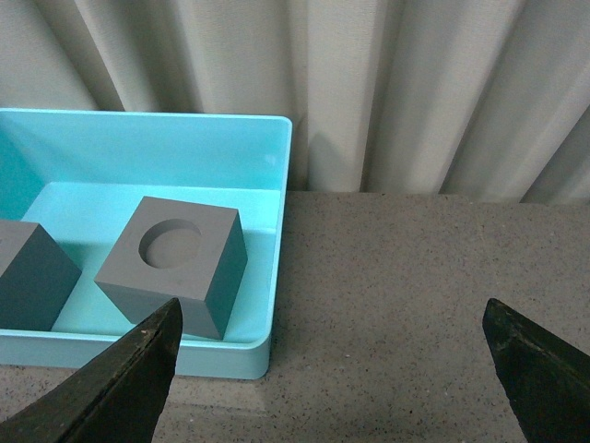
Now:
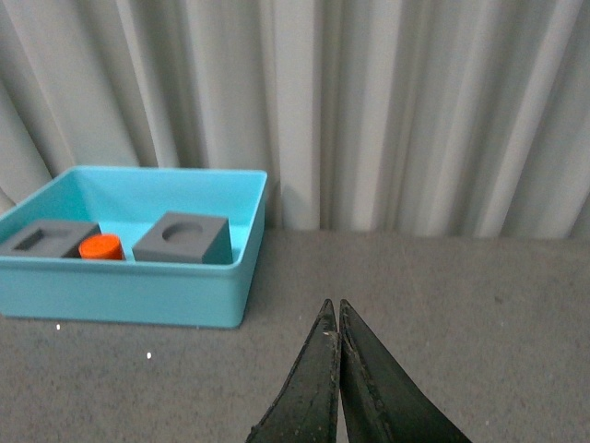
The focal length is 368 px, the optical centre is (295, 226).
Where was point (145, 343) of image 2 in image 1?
hidden
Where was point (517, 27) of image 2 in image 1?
out of view
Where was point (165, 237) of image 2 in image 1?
[144, 250]
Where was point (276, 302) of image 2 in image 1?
[312, 328]
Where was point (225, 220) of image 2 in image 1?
[235, 212]
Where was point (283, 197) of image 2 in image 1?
[311, 147]
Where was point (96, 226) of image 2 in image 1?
[36, 228]
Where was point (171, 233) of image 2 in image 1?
[152, 239]
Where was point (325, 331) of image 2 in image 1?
on the gripper
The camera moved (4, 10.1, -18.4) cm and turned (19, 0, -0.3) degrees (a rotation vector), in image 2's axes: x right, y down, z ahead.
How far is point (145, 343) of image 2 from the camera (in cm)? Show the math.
Match in image 1: hidden, so can't triangulate
Depth ~ 41.5 cm
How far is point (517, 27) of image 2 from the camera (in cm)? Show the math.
Match in image 1: out of view, so can't triangulate
Depth ~ 48.0 cm
